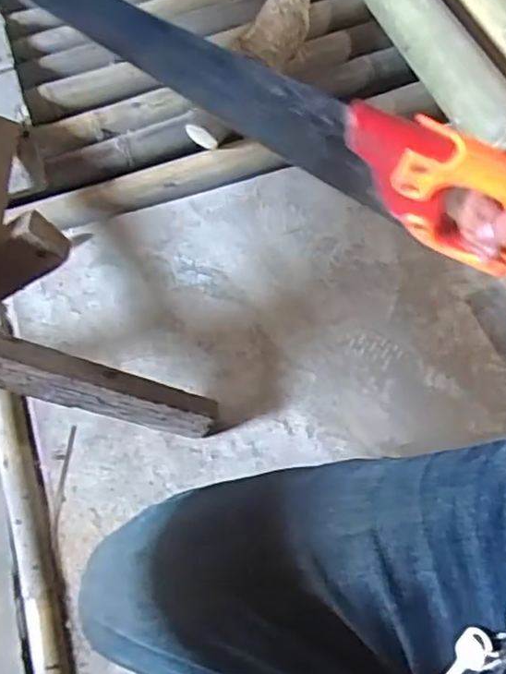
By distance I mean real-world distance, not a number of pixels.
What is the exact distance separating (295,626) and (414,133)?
34.6 cm

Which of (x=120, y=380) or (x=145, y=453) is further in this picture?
(x=145, y=453)

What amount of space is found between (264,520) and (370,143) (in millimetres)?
285

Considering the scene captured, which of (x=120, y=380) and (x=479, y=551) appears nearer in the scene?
(x=479, y=551)

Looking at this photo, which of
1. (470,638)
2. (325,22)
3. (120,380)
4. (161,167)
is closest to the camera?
(470,638)

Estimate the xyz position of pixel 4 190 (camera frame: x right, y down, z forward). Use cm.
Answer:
(-32.0, -18.8, 81.7)

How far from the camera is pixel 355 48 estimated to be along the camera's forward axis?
96.2 centimetres

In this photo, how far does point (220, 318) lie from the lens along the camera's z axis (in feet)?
2.604

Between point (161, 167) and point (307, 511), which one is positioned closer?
point (307, 511)

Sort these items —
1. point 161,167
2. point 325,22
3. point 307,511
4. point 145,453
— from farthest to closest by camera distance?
point 325,22 → point 161,167 → point 145,453 → point 307,511

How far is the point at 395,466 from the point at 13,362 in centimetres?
36.0

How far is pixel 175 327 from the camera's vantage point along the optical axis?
2.582ft

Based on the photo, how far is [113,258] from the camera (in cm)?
83.1

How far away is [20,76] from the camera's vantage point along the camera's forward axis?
3.132ft

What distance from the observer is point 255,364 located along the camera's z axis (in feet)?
2.551

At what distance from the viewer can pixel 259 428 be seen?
751mm

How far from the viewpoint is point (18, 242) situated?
0.535 meters

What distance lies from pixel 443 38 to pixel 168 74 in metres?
0.513

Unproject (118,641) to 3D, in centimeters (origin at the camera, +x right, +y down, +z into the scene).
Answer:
(-11.2, 25.2, 55.7)

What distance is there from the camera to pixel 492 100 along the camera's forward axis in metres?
0.801

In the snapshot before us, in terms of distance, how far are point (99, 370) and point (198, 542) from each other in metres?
0.216

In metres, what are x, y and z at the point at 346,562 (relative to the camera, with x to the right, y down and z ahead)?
(0.063, 0.153, 0.459)

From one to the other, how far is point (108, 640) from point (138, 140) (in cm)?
62.6
